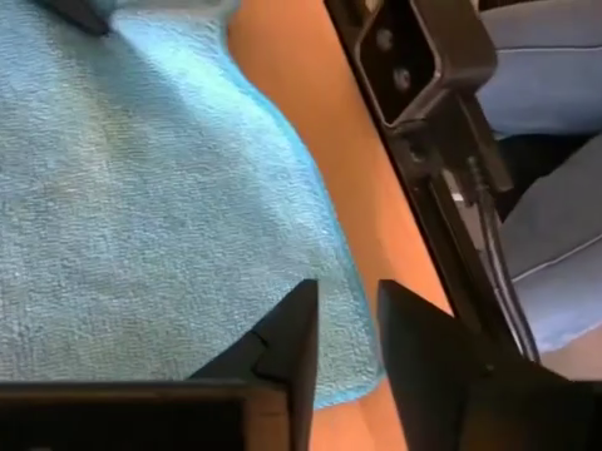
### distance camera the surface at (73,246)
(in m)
0.145

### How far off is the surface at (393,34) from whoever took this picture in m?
0.151

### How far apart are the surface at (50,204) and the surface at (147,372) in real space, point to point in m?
0.069

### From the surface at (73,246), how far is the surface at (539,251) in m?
0.467

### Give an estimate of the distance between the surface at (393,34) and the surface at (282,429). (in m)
0.144

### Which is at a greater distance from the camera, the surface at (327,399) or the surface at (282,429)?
surface at (327,399)

